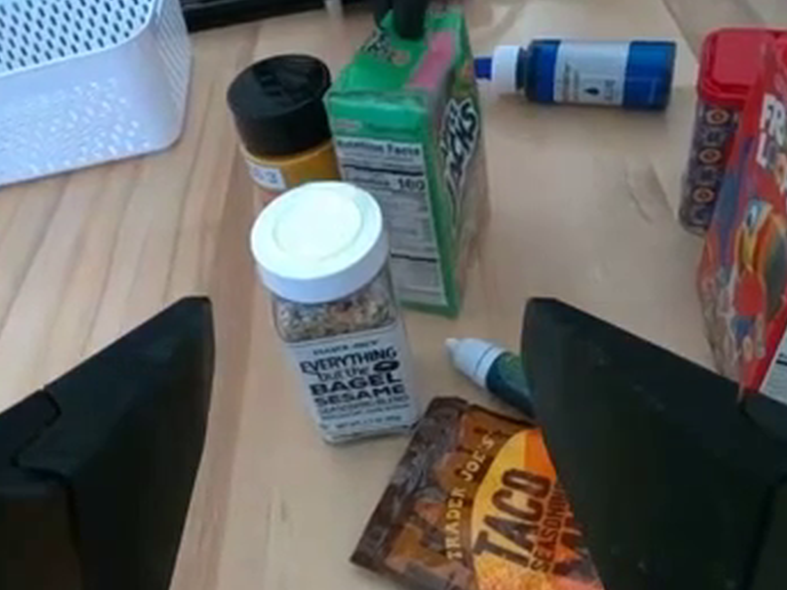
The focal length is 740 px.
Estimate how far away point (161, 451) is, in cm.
8.1
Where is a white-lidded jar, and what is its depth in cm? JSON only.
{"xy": [316, 236], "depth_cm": 24.2}
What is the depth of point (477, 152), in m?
0.333
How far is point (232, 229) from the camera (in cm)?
41.5
